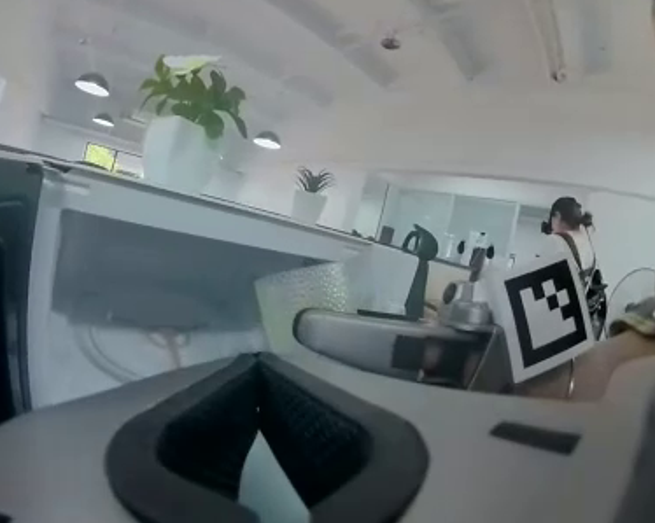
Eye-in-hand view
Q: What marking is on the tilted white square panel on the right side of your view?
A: It has a thick black square border with a blocky black-and-white pattern inside, like a fiducial marker.
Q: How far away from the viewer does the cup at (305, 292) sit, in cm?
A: Approximately 19 cm
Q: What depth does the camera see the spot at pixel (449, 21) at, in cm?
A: Approximately 223 cm
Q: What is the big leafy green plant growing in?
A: The leafy green plant is in a white pot.
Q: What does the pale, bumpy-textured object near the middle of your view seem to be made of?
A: Translucent plastic or glass
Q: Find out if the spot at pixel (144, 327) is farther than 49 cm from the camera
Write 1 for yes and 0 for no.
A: 0
